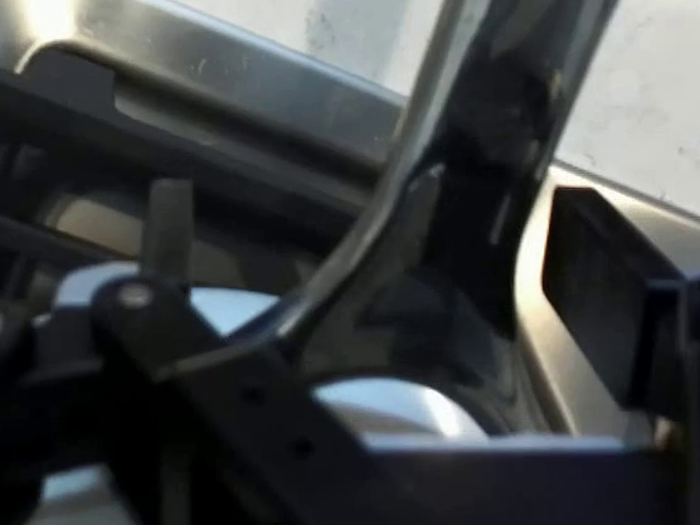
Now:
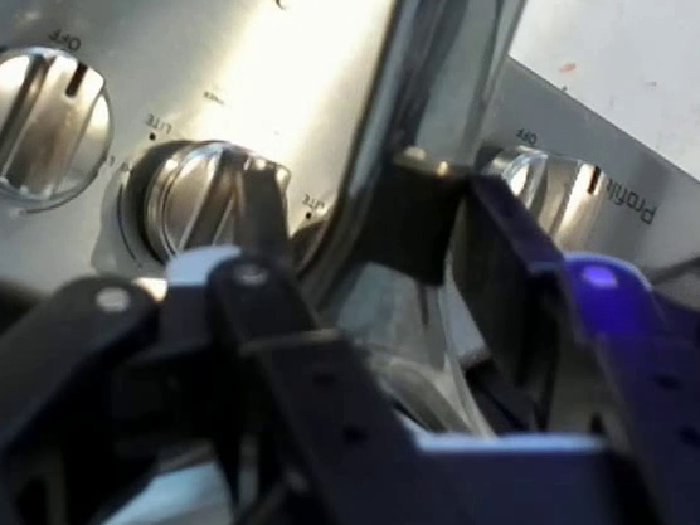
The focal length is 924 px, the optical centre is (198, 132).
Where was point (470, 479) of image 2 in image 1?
on the gripper
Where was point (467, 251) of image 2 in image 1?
on the gripper
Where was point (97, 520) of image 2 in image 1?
on the gripper
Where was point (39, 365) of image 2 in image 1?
on the gripper
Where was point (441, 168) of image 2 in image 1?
moved
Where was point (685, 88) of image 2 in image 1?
out of view
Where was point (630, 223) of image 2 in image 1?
out of view
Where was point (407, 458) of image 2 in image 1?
on the gripper
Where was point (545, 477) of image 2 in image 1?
on the gripper
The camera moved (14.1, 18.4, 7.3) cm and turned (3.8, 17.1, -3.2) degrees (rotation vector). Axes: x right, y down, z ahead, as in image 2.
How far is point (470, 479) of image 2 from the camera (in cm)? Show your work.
Match in image 1: it moves with the camera, so can't triangulate
Estimated depth ≈ 9.1 cm
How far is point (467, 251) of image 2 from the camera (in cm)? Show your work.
Match in image 1: it moves with the camera, so can't triangulate
Estimated depth ≈ 15.7 cm
